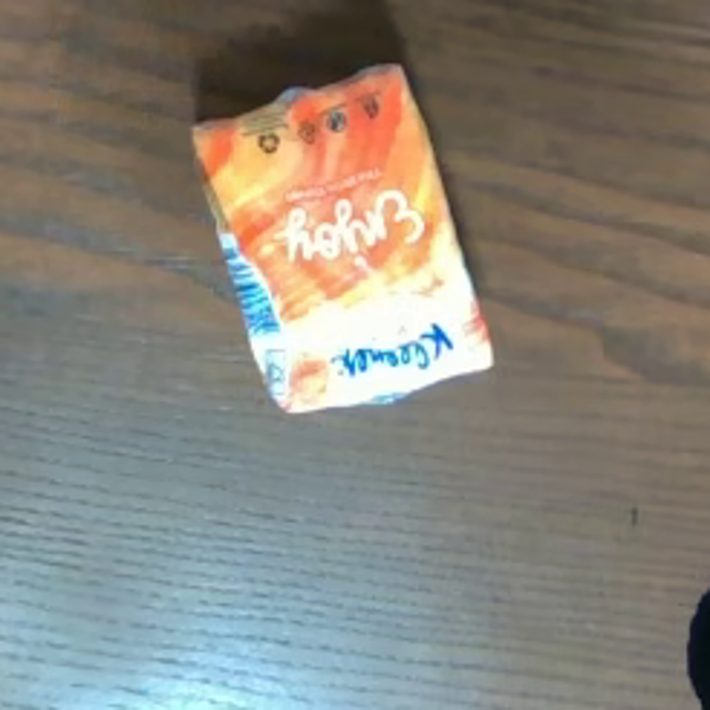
- the orange packet seen at (342,243) how wide
Say it as you would aloud.
- Five centimetres.
- How far does the orange packet seen at (342,243) lie from the point of view of this shot? Say it as you would aloud.
- Twenty-one centimetres.
- What is the longest dimension of the orange packet seen at (342,243)? Say it as you would aloud.
- Seven centimetres.
